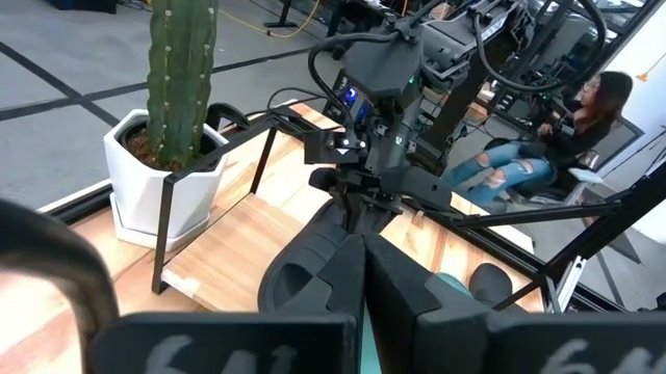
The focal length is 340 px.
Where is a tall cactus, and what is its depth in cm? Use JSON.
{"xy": [183, 20], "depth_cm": 32.4}
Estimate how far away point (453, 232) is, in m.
0.80
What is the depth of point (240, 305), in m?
0.39
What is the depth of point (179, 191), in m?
0.39
